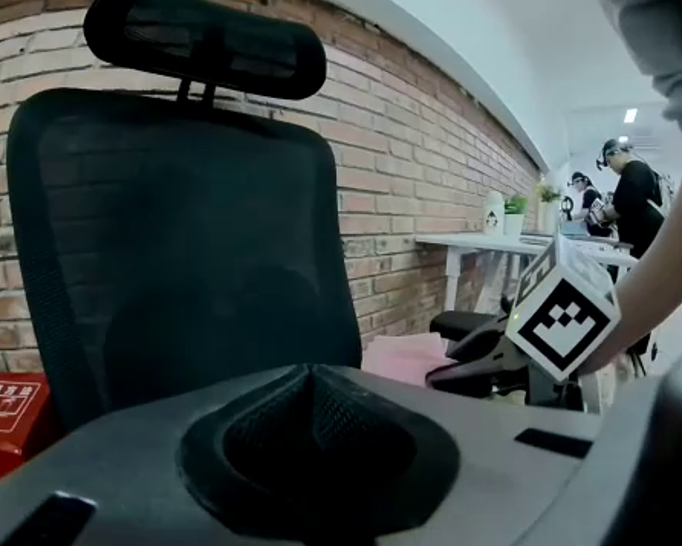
### Find the backrest. Give the pixel, then the depth in mm. Answer absent if you can't see it.
(178, 262), 253mm

